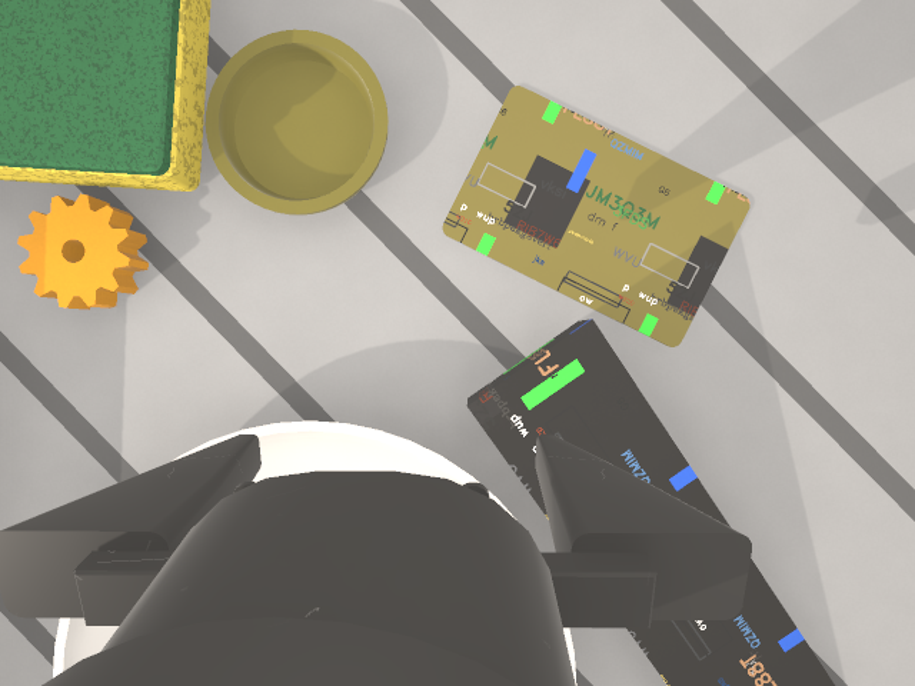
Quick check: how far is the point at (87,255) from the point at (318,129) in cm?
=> 8.2 cm
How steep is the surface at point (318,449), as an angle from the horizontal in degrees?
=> 31°
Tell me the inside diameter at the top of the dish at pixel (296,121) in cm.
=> 4.9 cm
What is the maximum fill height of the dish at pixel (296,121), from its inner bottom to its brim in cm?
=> 0.7 cm
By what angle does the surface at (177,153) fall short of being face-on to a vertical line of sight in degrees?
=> 88°
